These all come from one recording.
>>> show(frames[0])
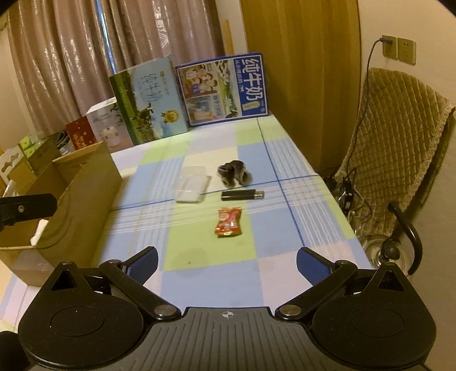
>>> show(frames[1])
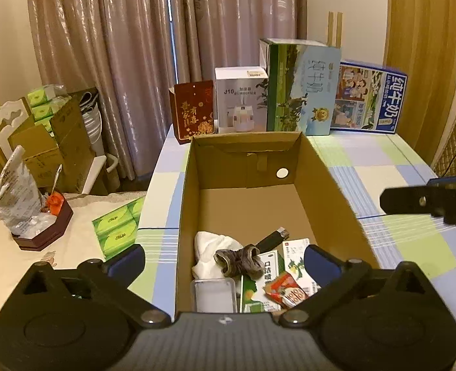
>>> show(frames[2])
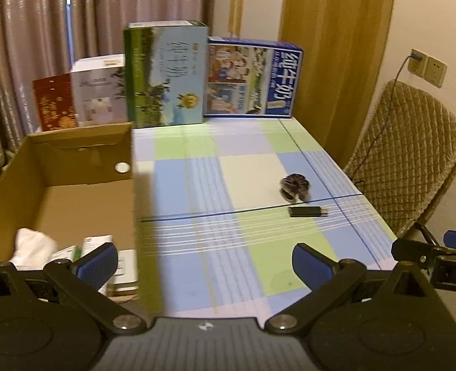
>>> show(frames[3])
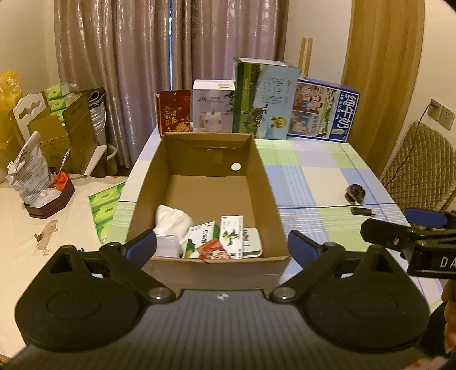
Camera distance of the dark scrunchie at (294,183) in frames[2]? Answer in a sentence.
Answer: Relative to the camera, the dark scrunchie at (294,183) in frames[2] sits at a depth of 52.6 cm.
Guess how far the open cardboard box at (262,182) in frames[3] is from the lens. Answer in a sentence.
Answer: From the lens, the open cardboard box at (262,182) in frames[3] is about 40.0 cm away.
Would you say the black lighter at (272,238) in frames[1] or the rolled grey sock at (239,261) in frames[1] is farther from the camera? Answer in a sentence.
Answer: Of the black lighter at (272,238) in frames[1] and the rolled grey sock at (239,261) in frames[1], the one farther from the camera is the black lighter.
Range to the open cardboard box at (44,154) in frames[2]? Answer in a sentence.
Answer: The open cardboard box at (44,154) in frames[2] has a depth from the camera of 42.1 cm.
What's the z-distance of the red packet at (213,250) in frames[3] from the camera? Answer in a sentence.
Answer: The camera is separated from the red packet at (213,250) in frames[3] by 31.5 cm.
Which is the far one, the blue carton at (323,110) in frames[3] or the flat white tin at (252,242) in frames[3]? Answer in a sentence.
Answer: Out of the blue carton at (323,110) in frames[3] and the flat white tin at (252,242) in frames[3], the one further from the camera is the blue carton.
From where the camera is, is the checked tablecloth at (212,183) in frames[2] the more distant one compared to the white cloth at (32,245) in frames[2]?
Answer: yes
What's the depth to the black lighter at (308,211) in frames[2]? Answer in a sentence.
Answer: The black lighter at (308,211) in frames[2] sits 50.0 cm from the camera.
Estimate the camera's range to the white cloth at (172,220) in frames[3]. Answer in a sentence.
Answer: Measured from the camera, the white cloth at (172,220) in frames[3] is 38.2 cm away.
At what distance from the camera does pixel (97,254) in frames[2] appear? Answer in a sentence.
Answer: Measured from the camera, pixel (97,254) in frames[2] is 11.3 cm away.
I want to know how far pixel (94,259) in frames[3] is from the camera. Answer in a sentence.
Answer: The range from the camera to pixel (94,259) in frames[3] is 8.0 cm.
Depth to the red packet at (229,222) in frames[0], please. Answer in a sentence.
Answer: Seen from the camera, the red packet at (229,222) in frames[0] lies at a depth of 35.8 cm.
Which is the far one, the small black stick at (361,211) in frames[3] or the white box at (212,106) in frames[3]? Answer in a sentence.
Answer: Comparing the small black stick at (361,211) in frames[3] with the white box at (212,106) in frames[3], the object at greater depth is the white box.
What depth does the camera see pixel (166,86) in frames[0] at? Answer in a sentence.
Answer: The scene depth at pixel (166,86) in frames[0] is 58.4 cm.
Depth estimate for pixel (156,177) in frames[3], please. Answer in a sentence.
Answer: Pixel (156,177) in frames[3] appears at a camera distance of 42.5 cm.
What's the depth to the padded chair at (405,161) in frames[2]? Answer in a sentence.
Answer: The distance between the lens and the padded chair at (405,161) in frames[2] is 81.4 cm.
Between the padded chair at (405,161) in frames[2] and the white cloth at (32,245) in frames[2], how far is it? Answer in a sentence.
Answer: The distance from the white cloth at (32,245) in frames[2] to the padded chair at (405,161) in frames[2] is 107.5 cm.
